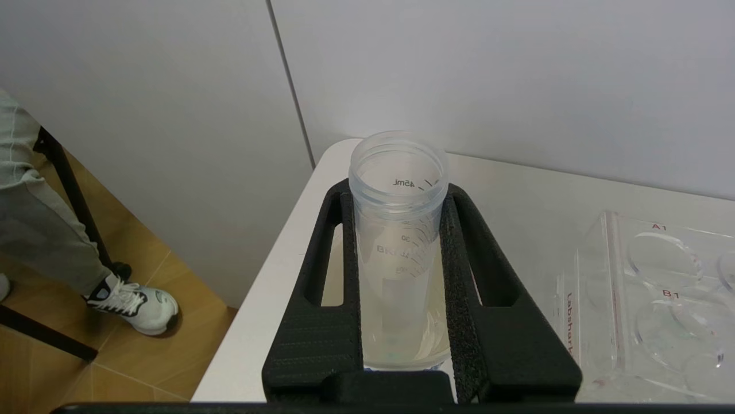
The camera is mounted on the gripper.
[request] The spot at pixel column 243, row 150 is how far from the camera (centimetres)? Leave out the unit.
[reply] 42.4
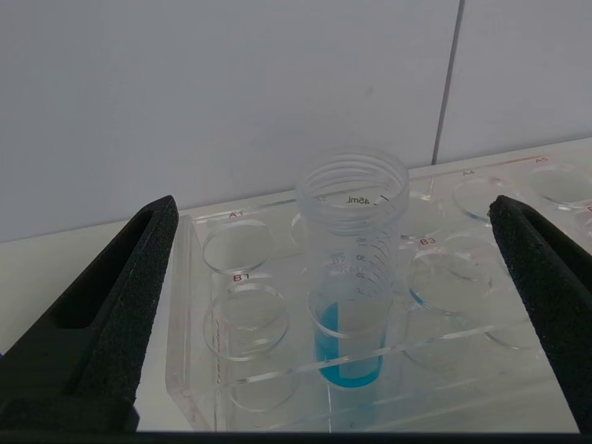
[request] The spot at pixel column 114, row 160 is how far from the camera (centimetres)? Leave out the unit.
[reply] 26.4
